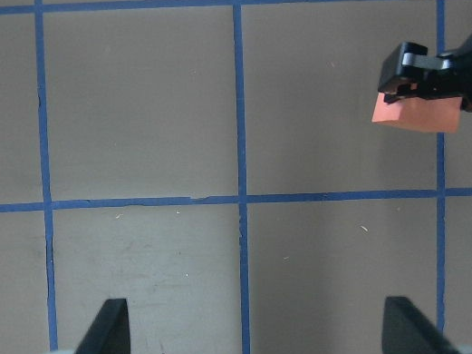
| the orange block at <418, 114> lateral position vs fingertips (centimetres; use signs: + is right) | +16.0 |
| the orange block at <418, 114> forward distance from tips along the tool axis (centimetres) | 25.3 |
| wrist frame vert delta from the tool axis to the orange block at <418, 114> (centimetres; use signs: + is up) | +7.2 |
